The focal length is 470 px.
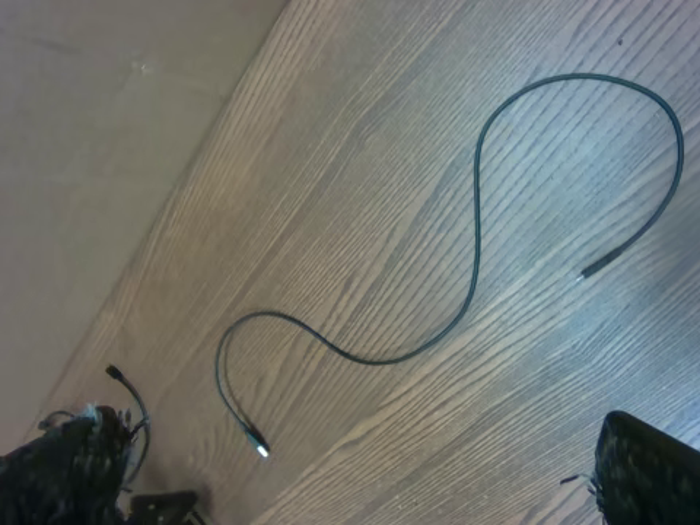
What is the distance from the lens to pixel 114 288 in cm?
70.2

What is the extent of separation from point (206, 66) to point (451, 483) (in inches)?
19.79

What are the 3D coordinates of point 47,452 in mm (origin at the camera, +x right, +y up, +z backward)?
(-46, -29, -74)

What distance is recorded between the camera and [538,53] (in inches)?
15.38

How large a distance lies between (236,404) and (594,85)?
1.728 feet

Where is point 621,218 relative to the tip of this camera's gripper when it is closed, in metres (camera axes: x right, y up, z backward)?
(0.218, 0.071, -0.279)

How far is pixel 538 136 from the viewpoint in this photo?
0.398 m

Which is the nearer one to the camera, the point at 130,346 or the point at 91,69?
the point at 91,69

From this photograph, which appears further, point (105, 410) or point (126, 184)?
point (105, 410)

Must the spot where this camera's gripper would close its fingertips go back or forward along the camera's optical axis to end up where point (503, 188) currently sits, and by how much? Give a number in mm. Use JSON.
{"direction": "forward", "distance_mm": 323}

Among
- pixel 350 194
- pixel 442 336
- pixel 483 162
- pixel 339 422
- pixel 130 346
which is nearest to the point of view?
pixel 483 162

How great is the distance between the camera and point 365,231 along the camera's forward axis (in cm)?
49.1

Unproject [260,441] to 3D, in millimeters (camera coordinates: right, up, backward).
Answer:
(-111, -223, -595)

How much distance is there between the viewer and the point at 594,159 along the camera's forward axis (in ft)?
1.245

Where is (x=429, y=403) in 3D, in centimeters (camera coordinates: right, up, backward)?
(8.1, -14.2, -47.6)

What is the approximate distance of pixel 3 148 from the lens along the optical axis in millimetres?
435

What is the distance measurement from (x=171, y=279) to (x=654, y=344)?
1.826ft

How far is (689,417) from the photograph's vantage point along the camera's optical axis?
1.199 feet

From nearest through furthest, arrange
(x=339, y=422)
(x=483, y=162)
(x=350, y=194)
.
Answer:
(x=483, y=162) → (x=350, y=194) → (x=339, y=422)

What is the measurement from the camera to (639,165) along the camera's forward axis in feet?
1.193

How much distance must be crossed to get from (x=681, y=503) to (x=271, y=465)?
58.1 cm

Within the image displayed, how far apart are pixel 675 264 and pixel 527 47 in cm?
21.6

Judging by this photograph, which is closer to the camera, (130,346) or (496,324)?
(496,324)

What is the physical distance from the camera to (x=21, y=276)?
1.861 feet

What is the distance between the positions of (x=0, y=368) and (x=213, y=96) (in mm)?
492

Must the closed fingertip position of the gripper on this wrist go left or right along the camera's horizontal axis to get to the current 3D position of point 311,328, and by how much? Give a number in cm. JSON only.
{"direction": "left", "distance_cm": 4.7}

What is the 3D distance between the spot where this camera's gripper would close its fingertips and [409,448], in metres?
0.434
